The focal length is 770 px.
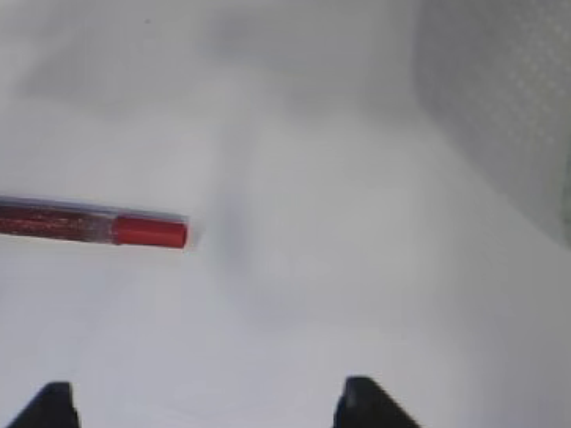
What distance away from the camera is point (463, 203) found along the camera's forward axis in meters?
0.349

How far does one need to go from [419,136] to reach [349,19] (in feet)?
0.201

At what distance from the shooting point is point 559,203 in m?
0.345

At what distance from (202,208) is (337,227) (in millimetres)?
63

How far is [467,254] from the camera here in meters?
0.348

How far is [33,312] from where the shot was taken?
358 millimetres

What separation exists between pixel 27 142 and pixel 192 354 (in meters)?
0.129

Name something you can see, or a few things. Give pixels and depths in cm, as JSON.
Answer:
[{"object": "red pen", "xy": [52, 221], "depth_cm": 35.0}, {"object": "basket wall", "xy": [537, 66], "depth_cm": 35.0}]

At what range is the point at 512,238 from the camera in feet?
1.139

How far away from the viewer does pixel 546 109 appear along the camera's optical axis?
1.145ft

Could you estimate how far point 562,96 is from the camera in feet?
1.146

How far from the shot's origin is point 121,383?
354mm

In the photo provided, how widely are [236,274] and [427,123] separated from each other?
108 mm

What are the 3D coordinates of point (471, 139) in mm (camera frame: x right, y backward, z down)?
(81, -350, -33)

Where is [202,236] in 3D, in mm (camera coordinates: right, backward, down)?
(-39, -355, 11)
